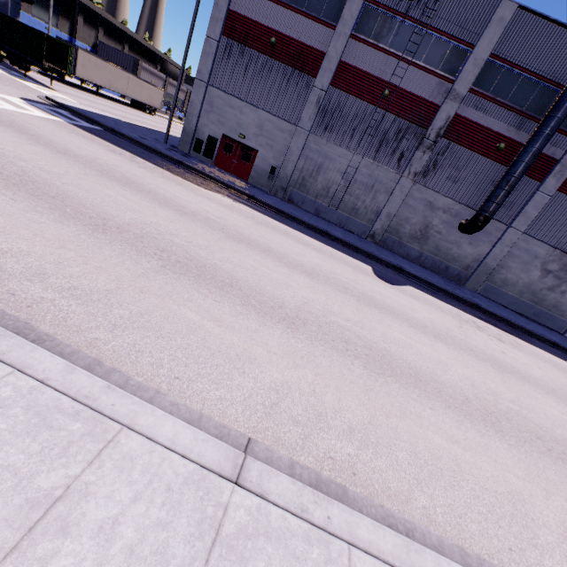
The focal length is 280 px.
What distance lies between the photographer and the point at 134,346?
4102 mm

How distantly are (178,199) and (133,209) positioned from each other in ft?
9.84

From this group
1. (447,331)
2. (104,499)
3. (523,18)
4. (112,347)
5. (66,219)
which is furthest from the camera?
(523,18)

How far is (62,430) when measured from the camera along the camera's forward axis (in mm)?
2604

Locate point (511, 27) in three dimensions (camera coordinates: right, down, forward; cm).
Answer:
(1294, -1455, 1608)

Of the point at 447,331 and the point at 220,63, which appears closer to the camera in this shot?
the point at 447,331

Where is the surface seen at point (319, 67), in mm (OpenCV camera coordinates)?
(2343, -14089, 18516)

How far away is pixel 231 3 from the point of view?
1831 centimetres

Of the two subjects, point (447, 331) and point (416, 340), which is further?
point (447, 331)

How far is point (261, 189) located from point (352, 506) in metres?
20.9

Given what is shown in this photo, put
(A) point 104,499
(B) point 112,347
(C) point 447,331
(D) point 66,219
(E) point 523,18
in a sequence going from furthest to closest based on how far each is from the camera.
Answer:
(E) point 523,18 → (C) point 447,331 → (D) point 66,219 → (B) point 112,347 → (A) point 104,499

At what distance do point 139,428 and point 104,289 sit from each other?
2.95 metres

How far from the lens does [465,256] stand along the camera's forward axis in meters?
20.5

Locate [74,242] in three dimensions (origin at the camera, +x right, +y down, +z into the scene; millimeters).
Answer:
(-4243, -838, 5766)

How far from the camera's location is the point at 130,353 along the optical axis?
3.97m

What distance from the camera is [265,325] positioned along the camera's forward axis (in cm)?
600

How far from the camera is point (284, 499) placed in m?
2.86

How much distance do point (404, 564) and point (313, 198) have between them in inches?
813

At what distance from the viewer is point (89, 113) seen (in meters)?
19.0

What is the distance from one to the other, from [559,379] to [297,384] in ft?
42.5

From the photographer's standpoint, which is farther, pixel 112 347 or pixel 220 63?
pixel 220 63

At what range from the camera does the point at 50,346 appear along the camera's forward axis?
3488 millimetres

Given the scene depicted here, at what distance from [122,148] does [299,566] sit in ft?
59.9
